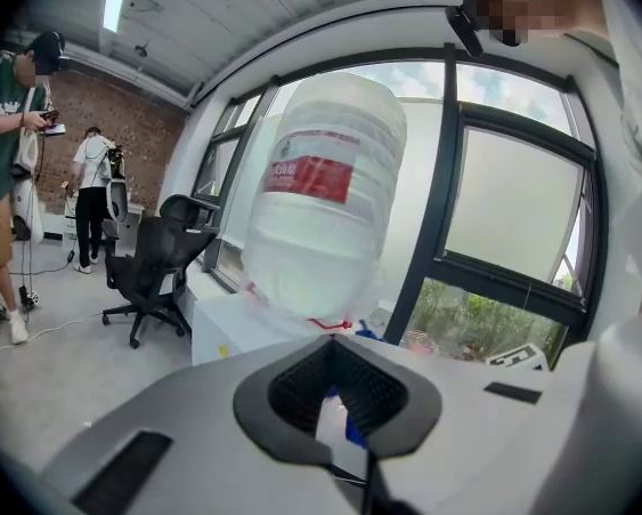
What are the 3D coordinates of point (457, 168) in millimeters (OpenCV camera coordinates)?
(590, -387, 566)

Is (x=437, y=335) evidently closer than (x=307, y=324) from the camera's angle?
No

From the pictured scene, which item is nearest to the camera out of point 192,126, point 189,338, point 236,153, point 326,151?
point 326,151

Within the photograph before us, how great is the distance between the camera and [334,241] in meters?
0.23

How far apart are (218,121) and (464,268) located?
307.0 cm

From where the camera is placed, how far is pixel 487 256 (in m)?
0.56

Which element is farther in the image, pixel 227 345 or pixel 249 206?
pixel 249 206

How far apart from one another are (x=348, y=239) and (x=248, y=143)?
1816 mm

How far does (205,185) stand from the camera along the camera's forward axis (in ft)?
6.46

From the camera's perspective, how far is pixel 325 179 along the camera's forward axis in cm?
21.6

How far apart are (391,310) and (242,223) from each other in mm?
1358

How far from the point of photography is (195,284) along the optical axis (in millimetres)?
1270

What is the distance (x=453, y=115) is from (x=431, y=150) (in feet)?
0.70

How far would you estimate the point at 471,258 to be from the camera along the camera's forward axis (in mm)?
554

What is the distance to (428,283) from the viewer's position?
28.57 inches

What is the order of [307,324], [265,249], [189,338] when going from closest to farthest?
1. [265,249]
2. [307,324]
3. [189,338]

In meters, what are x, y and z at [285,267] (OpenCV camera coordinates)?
(-0.050, 0.015, 0.242)

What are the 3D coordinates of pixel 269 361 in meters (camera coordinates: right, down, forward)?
(-0.024, 0.048, 0.072)

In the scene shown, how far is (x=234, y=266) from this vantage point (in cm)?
161.1

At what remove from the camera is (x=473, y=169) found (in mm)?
595

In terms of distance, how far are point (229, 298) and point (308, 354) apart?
1.046ft

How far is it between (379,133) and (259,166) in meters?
1.48

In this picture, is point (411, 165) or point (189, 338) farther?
point (189, 338)
